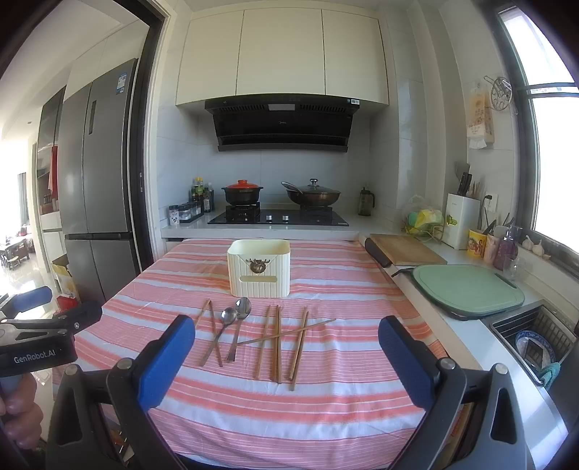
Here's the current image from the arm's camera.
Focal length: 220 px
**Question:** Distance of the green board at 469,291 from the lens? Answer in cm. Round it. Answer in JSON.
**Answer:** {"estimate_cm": 44}

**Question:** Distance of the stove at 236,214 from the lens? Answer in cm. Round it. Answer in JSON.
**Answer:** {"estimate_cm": 127}

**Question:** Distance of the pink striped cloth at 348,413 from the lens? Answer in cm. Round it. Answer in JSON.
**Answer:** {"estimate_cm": 26}

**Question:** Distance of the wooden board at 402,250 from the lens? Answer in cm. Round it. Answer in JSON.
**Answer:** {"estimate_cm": 73}

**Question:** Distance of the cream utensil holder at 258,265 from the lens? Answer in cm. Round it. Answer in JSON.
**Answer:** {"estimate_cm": 55}

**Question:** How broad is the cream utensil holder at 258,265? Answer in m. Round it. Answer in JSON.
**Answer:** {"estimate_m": 0.16}

